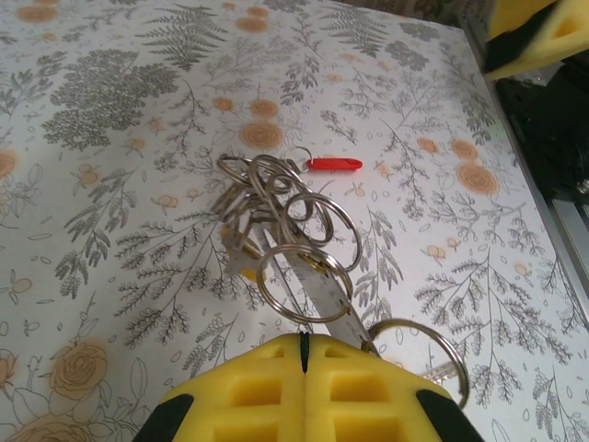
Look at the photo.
- closest to lens, the surface at (22, 75) or the surface at (432, 286): surface at (432, 286)
- the surface at (407, 375) or the surface at (502, 319) farther away: surface at (502, 319)
- the surface at (318, 428) depth (from camera) (millimeters): 54
- Euclidean the surface at (22, 75)–the surface at (502, 319) (millimeters): 446
